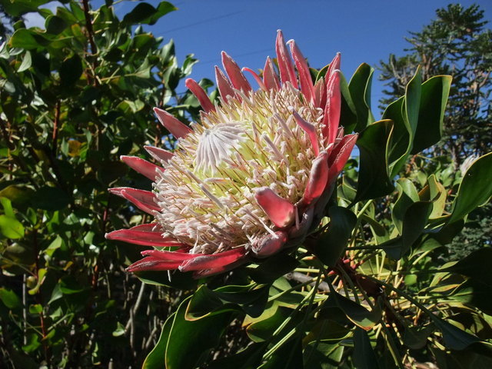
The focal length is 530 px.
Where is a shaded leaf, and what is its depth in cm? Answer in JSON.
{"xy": [373, 161], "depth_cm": 32.6}
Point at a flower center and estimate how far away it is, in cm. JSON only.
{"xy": [217, 146], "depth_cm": 36.9}
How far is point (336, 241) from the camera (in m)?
0.296
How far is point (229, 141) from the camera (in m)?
0.370
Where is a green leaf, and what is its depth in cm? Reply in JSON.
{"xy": [403, 124], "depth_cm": 34.4}
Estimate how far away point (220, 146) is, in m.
0.368
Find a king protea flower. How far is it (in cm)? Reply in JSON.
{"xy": [242, 169], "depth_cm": 35.7}
